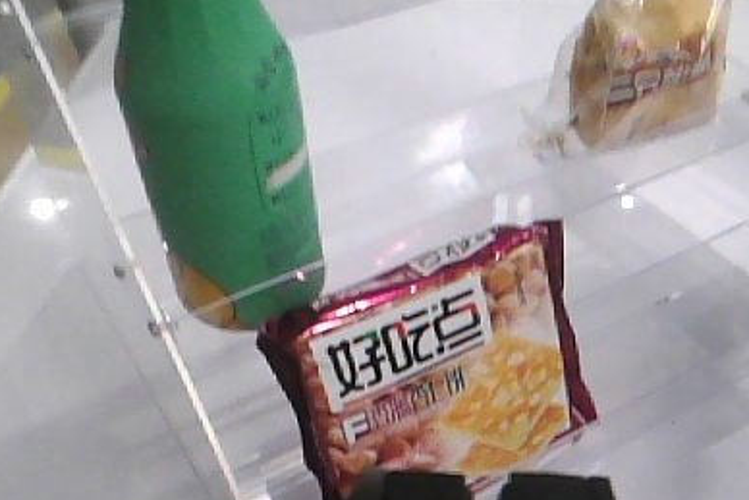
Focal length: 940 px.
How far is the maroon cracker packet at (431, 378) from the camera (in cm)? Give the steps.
True span ≈ 13.4 cm
Endpoints: (301, 432), (568, 323)
Span in the image = √((568 - 301)² + (432 - 323)²) = 288 px
Depth = focal length · true span / span in the image = 940 · 13.4 / 288 = 43.7 cm
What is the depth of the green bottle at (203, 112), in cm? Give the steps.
True span ≈ 6.2 cm
Endpoints: (128, 125), (298, 97)
Span in the image = √((298 - 128)² + (125 - 97)²) = 172 px
Depth = focal length · true span / span in the image = 940 · 6.2 / 172 = 33.9 cm
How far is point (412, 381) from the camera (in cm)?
40.1
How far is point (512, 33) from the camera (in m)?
0.823
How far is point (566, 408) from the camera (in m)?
0.463
